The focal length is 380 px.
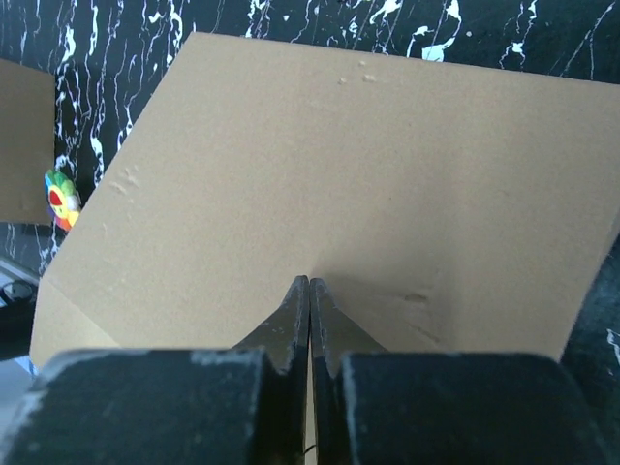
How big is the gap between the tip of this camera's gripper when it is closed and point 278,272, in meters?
0.020

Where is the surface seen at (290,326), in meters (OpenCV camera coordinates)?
(-0.006, 0.022, 0.094)

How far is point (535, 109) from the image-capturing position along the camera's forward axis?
142 millimetres

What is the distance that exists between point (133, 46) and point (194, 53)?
195 millimetres

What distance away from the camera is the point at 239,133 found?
19.8 centimetres

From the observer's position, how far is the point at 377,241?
0.494 feet

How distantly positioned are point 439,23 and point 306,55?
88 mm

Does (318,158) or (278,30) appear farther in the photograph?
(278,30)

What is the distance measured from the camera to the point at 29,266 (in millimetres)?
507

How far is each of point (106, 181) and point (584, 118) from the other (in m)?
0.244

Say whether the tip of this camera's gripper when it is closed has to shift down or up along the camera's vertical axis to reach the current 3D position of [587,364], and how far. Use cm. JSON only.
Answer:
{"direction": "down", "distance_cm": 4.5}

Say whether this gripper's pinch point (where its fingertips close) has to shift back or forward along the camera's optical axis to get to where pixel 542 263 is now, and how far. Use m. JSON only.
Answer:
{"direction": "back", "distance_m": 0.023}

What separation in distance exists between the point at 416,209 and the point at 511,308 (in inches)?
1.91

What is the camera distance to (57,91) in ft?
1.515

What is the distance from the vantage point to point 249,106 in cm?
20.2

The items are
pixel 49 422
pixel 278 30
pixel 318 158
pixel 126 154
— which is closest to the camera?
pixel 49 422

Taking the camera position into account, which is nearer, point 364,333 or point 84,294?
point 364,333

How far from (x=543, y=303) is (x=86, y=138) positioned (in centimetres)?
47.2

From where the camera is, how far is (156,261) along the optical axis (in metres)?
0.192

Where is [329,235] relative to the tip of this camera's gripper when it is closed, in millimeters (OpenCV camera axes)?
(8, -20, 10)

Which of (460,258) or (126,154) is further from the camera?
(126,154)

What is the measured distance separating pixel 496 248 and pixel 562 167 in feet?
0.120

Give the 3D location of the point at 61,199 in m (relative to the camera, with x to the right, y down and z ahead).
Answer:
(-0.280, -0.042, 0.417)

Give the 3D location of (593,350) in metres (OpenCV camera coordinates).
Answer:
(0.139, 0.056, 0.186)

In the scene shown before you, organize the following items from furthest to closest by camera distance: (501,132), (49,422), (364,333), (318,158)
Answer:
(318,158), (501,132), (364,333), (49,422)

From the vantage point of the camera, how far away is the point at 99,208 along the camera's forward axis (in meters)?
0.224

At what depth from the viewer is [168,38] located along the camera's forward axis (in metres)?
0.352
